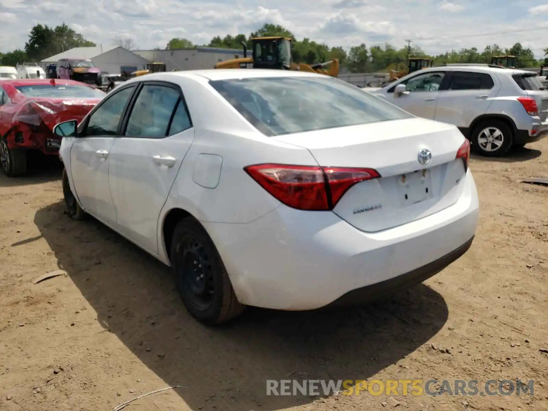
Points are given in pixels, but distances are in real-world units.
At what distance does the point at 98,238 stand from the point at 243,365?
2681 millimetres

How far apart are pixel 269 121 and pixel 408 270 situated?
117 cm

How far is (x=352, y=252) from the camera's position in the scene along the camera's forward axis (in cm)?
242

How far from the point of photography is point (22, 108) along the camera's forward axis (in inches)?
284

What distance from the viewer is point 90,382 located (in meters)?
2.71

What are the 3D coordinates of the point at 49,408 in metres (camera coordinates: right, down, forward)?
(-1.18, 1.07, 2.52)

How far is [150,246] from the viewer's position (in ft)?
11.7

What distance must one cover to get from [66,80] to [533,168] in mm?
8458

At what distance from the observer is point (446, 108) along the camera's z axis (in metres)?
9.76

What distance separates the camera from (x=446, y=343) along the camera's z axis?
2.96 metres

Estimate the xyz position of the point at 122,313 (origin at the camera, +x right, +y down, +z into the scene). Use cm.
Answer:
(-109, 78, 343)

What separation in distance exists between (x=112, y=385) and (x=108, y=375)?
0.33ft

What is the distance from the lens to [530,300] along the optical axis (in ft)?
11.4

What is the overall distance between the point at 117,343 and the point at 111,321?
297mm

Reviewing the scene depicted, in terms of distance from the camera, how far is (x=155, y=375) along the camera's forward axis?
2.75m

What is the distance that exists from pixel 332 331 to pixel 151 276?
1.66 m

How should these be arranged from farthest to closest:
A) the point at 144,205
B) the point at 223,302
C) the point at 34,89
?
the point at 34,89, the point at 144,205, the point at 223,302

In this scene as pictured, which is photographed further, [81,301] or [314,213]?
[81,301]

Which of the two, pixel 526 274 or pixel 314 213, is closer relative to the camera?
pixel 314 213

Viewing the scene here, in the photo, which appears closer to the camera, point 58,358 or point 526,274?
point 58,358

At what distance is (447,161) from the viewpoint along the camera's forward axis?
2.92m

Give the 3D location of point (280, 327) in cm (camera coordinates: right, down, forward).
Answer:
(4, 81, 318)

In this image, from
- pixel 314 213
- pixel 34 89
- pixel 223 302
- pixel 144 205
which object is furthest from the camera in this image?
pixel 34 89
